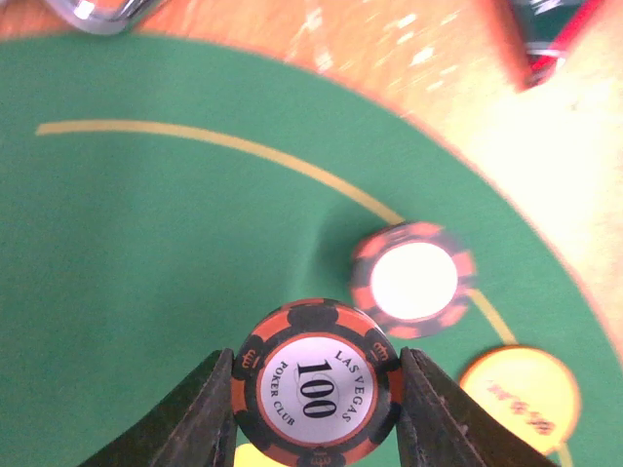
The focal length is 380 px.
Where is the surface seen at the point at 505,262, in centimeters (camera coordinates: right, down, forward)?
(8.0, 1.2, 15.7)

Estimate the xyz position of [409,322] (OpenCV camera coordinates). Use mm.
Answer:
(34, 30, 131)

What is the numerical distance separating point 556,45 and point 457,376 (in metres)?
0.14

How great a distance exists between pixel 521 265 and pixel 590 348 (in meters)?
0.05

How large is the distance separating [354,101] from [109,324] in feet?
0.45

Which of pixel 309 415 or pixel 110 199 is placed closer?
pixel 309 415

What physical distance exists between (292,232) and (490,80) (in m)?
0.10

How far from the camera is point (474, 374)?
0.516 ft

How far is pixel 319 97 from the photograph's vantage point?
153mm

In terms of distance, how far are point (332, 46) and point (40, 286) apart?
0.16 meters

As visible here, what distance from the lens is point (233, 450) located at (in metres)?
0.08

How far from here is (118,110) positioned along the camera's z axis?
0.507ft

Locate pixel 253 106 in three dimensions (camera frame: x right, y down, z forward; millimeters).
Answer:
(-24, -51, 154)

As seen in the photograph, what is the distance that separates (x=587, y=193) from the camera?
157 millimetres

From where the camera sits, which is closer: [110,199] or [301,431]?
[301,431]

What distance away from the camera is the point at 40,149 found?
0.16m

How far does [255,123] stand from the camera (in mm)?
154

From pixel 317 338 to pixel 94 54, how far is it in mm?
148

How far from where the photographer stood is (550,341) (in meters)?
0.16

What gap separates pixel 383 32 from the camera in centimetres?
15.3

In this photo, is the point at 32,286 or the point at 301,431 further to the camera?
the point at 32,286
